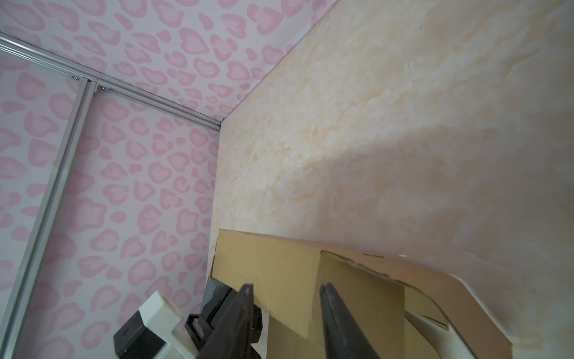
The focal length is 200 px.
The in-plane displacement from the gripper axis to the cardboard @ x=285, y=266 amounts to 0.2 cm right and 3.8 cm down.
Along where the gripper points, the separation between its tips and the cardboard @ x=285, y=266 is 4.9 cm.
